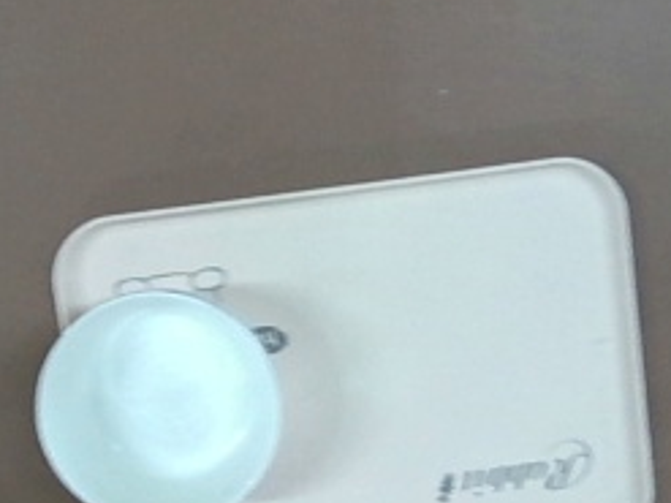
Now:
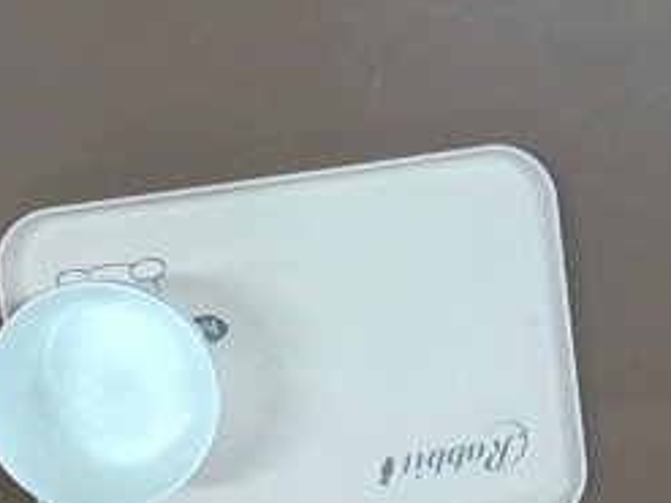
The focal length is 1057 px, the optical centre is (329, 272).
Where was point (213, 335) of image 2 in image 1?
[272, 347]
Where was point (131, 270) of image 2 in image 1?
[191, 279]
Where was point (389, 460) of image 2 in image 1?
[449, 477]
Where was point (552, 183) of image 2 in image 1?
[622, 197]
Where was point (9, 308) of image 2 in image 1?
[68, 316]
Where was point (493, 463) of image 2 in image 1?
[555, 482]
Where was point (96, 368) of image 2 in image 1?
[154, 378]
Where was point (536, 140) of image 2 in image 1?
[606, 152]
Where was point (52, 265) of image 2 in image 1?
[112, 272]
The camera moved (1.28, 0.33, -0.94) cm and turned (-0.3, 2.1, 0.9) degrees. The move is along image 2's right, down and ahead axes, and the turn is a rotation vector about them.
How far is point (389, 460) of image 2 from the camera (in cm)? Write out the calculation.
In image 1: (449, 477)
Lens distortion: small
Corrected for the turn = (449, 477) rotated by (0.3, -2.1, -0.9) degrees = (413, 469)
Shift in x = 413 - 389 = 24 px
Pixels from centre = 413 - 329 = 84 px
Depth = (focal length * move right - pixels from centre * move ahead) / shift = (1057 * 1.28 - 84 * (-0.94)) / 24 = (1352.96 - (-78.96)) / 24 = 1431.92 / 24 = 59.7 cm
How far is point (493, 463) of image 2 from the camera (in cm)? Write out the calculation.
In image 1: (555, 482)
Lens distortion: small
Corrected for the turn = (555, 482) rotated by (0.3, -2.1, -0.9) degrees = (518, 472)
Shift in x = 518 - 493 = 25 px
Pixels from centre = 518 - 329 = 189 px
Depth = (focal length * move right - pixels from centre * move ahead) / shift = (1057 * 1.28 - 189 * (-0.94)) / 25 = (1352.96 - (-177.66)) / 25 = 1530.62 / 25 = 61.2 cm
